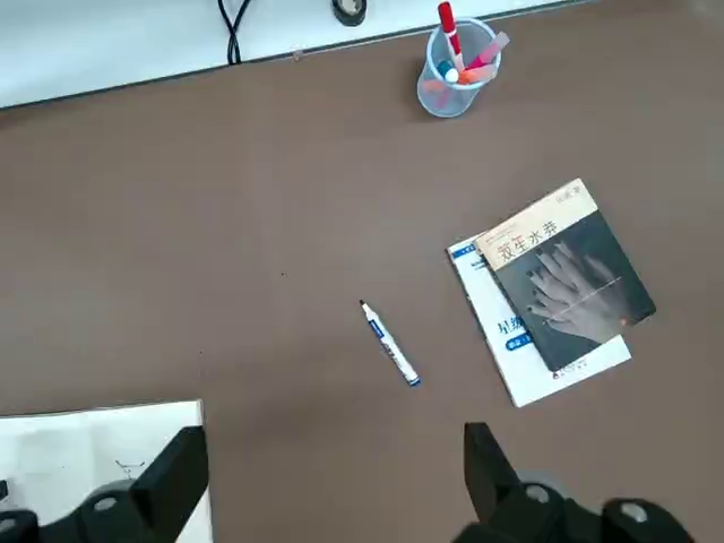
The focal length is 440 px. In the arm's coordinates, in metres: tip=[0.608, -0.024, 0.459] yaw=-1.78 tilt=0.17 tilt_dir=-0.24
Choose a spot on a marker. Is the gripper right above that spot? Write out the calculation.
Marker: pixel (388, 343)
Where the gripper would land: (356, 329)
Gap right in the picture ≈ 0.043 m
Gap up in the picture ≈ -0.019 m
Picture right, in the arm's axes = (cos(yaw), sin(yaw)) = (cos(-1.78), sin(-1.78)) = (-0.208, -0.978)
Picture up, in the arm's axes = (-sin(yaw), cos(yaw)) = (0.978, -0.208)
Move = gap right × picture right + gap up × picture up = 0.043 × (-0.208, -0.978) + (-0.019) × (0.978, -0.208) = (-0.028, -0.038) m
Target = tip + move = (0.608, -0.024) + (-0.028, -0.038) = (0.580, -0.062) m
Length of the move = √((-0.028)² + (-0.038)²) = 0.047 m
Lined up (within 0.02 m)? 0.047 ≥ 0.02, so no
